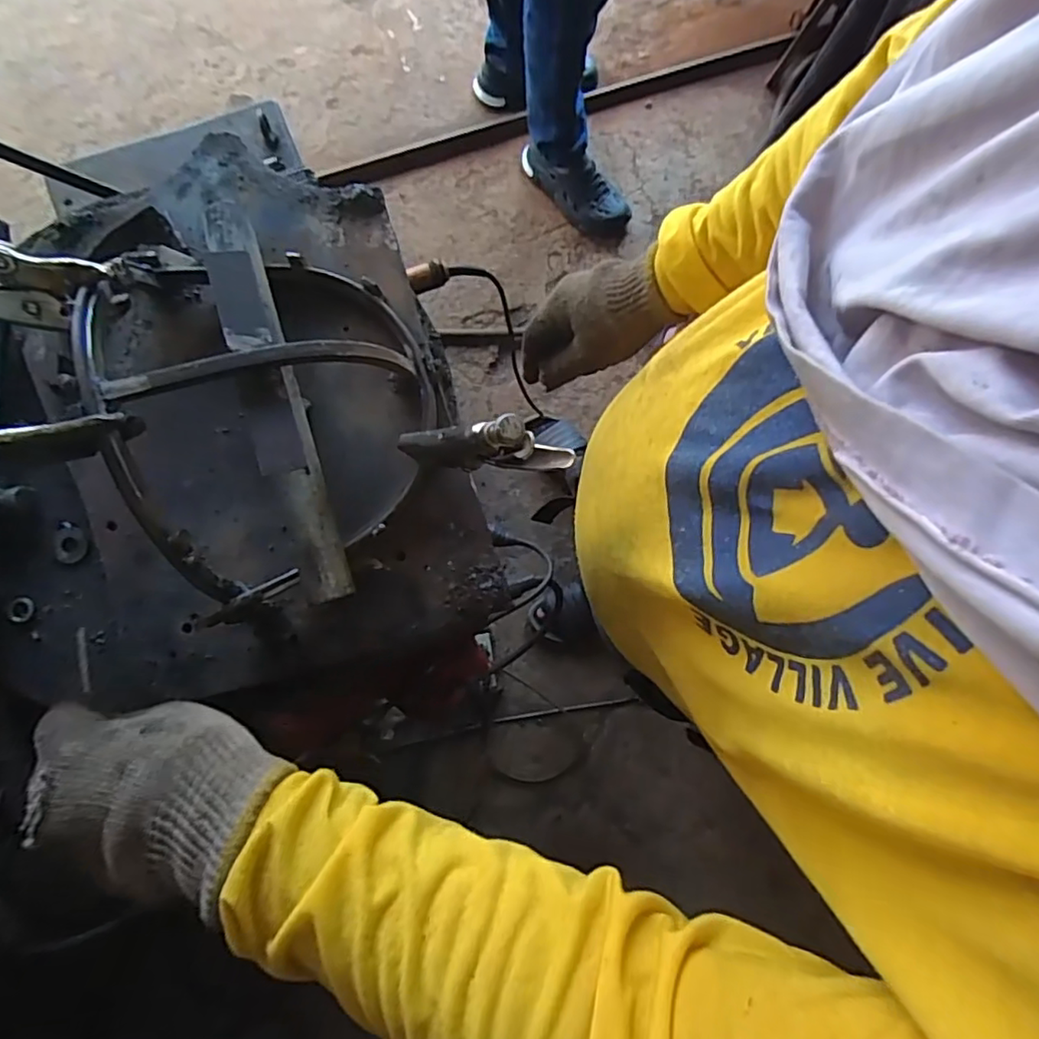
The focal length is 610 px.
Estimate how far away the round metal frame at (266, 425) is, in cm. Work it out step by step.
Edges: (81, 407), (436, 407)
Physical span ~ 23.2 cm
Span in the image = 436 - 81 = 355 px
Distance = focal length * physical span / span in the image = 610 * 23.2 / 355 = 39.9 cm
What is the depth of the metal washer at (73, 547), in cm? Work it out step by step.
Edges: (70, 523), (70, 565)
Physical span ~ 3.3 cm
Span in the image = 565 - 523 = 42 px
Distance = focal length * physical span / span in the image = 610 * 3.3 / 42 = 47.9 cm
